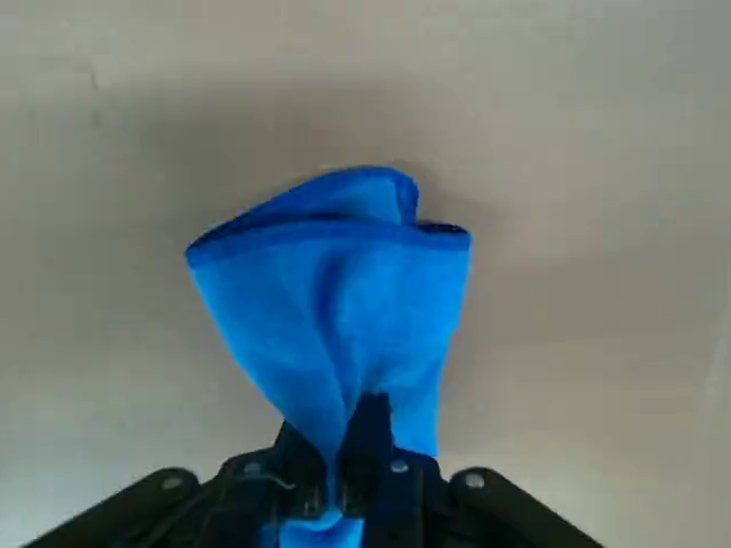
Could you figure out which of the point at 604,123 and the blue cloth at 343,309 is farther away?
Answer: point at 604,123
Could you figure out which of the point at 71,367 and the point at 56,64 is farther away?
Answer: point at 71,367
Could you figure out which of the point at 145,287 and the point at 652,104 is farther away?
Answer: point at 145,287
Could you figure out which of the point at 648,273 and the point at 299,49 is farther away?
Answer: point at 648,273
